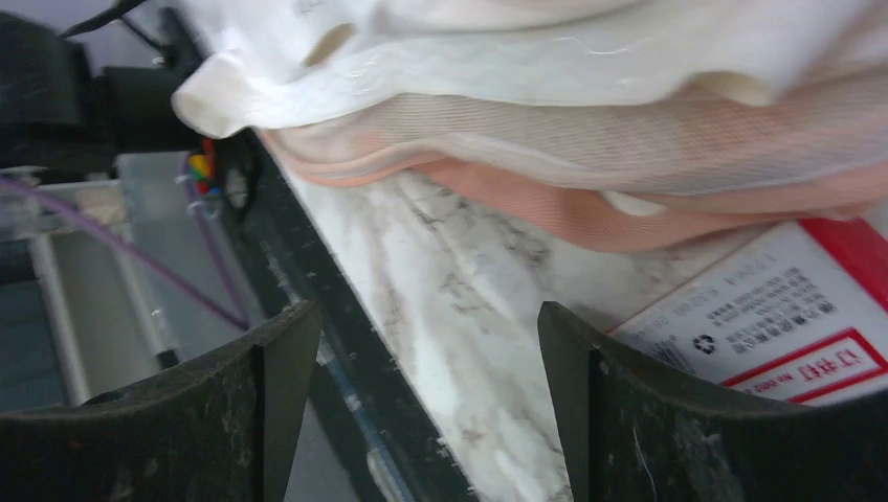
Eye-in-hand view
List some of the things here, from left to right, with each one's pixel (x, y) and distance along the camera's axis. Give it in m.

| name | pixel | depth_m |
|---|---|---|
| pink and white cloth | [615, 126] | 0.096 |
| white and red box | [798, 313] | 0.091 |

